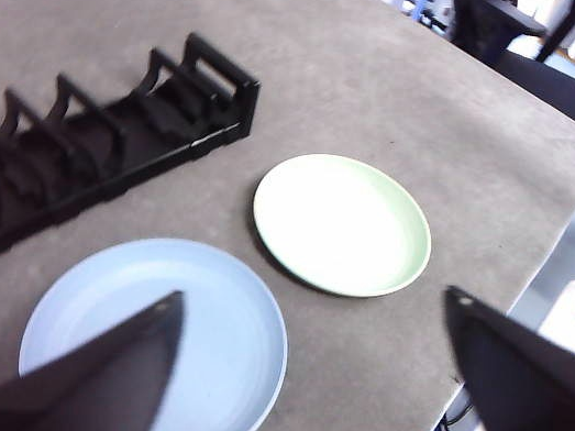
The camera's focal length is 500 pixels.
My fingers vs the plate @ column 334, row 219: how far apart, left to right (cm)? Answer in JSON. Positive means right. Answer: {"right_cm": 2.3}
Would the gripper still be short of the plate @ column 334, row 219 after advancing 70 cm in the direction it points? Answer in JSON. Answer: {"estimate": false}
